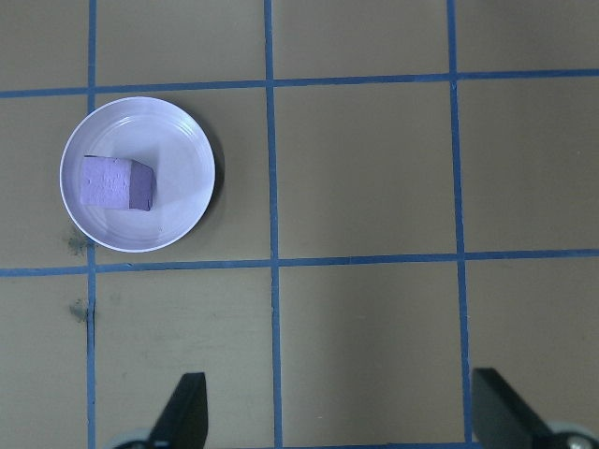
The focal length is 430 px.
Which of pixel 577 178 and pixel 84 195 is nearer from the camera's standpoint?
pixel 84 195

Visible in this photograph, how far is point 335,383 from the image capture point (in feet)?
1.81

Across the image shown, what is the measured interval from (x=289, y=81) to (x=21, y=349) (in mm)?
497

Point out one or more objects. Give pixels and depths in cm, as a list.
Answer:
- block (114, 182): 50.5 cm

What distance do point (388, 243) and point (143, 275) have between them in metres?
0.32

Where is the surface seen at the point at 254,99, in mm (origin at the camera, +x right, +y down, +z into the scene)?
(-68, -163, 576)

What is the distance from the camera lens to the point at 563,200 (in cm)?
55.9

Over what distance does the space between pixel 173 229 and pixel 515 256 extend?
442mm

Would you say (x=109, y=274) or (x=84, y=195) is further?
(x=109, y=274)

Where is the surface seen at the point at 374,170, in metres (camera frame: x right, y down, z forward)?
(0.092, -0.067, 0.567)

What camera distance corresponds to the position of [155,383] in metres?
0.56

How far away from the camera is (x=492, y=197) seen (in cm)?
56.2

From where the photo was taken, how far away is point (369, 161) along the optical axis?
568mm

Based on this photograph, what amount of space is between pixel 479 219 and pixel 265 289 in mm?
292

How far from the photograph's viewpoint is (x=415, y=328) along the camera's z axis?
55.3cm

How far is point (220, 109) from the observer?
1.892 feet

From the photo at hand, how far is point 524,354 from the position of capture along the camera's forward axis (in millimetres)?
547
